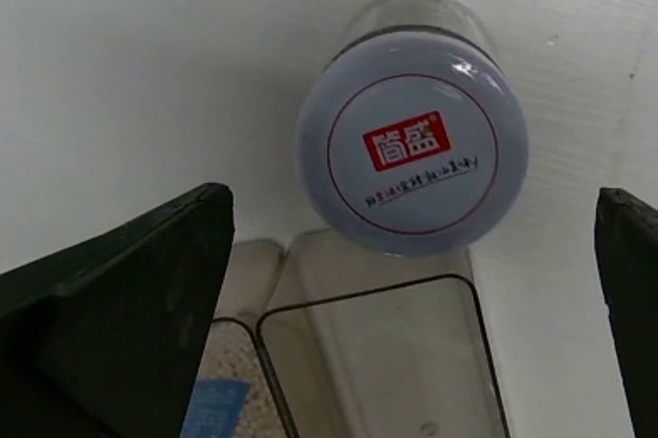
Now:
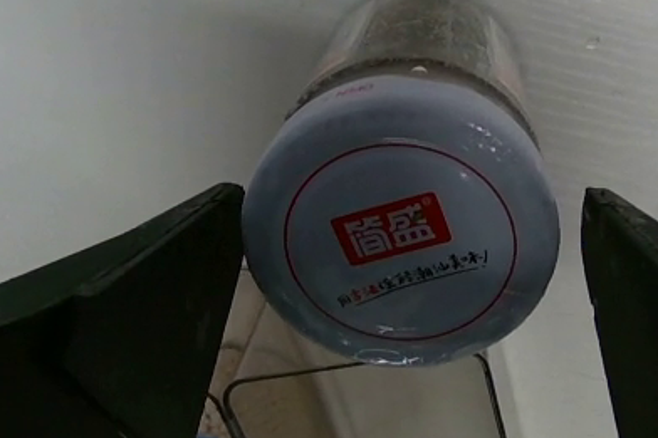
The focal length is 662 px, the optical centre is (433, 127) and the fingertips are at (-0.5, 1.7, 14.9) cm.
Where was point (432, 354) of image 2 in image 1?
[435, 246]
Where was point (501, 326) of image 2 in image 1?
[486, 219]
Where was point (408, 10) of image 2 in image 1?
[408, 7]
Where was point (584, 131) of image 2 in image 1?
[549, 114]
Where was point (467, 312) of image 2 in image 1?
[462, 209]
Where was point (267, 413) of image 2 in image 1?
[286, 356]
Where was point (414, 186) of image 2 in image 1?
[424, 107]
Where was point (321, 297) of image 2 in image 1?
[353, 199]
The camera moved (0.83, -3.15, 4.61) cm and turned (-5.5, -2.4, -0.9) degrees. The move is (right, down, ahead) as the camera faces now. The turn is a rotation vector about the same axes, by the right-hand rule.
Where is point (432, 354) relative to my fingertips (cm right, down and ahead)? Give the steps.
In image 1: (435, 246)
Lens distortion: small
Without the rotation = (435, 246) rotated by (5.5, 2.4, 0.9) degrees = (461, 182)
Shift in y = 182 − 354 = -172 px
Pixels from centre = 182 − 127 = 55 px
Depth = (focal length × move down − pixels from centre × move ahead) ÷ shift = (662 × (-3.15) − 55 × 4.61) ÷ (-172) = (-2085.3 − 253.55) ÷ (-172) = -2338.85 ÷ (-172) = 13.6 cm
Right of the camera = (x − centre x) × depth ÷ focal length = (432 − 433) × 13.6 ÷ 662 = 0.0 cm
Down from the camera = (y − centre y) × depth ÷ focal length = (354 − 127) × 13.6 ÷ 662 = 4.7 cm
From the fingertips = (right, down, depth) − fingertips = (0.0, 4.7, 13.6) − (-0.5, 1.7, 14.9) = (0.5, 3.0, -1.3) cm
Would the fingertips close on that exact spot? maybe
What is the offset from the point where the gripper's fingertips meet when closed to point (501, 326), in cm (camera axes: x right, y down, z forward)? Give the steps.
In image 1: (486, 219)
Lens distortion: small
Without the rotation = (486, 219) rotated by (5.5, 2.4, 0.9) degrees = (513, 156)
Shift in y = 156 − 326 = -170 px
Pixels from centre = 156 − 127 = 29 px
Depth = (focal length × move down − pixels from centre × move ahead) ÷ shift = (662 × (-3.15) − 29 × 4.61) ÷ (-170) = (-2085.3 − 133.69) ÷ (-170) = -2218.99 ÷ (-170) = 13.1 cm
Right of the camera = (x − centre x) × depth ÷ focal length = (501 − 433) × 13.1 ÷ 662 = 1.3 cm
Down from the camera = (y − centre y) × depth ÷ focal length = (326 − 127) × 13.1 ÷ 662 = 3.9 cm
From the fingertips = (right, down, depth) − fingertips = (1.3, 3.9, 13.1) − (-0.5, 1.7, 14.9) = (1.8, 2.2, -1.8) cm
Would the fingertips close on that exact spot? maybe
